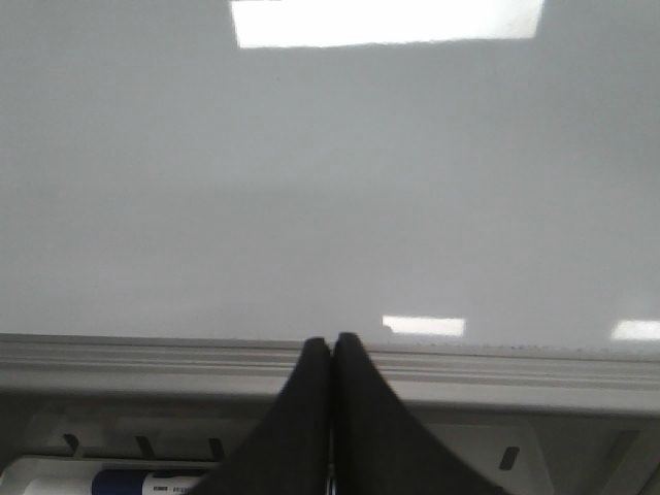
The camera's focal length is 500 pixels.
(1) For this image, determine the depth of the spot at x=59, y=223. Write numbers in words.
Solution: seven inches
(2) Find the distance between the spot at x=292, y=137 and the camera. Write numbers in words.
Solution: seven inches
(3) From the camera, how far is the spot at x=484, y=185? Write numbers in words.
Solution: seven inches
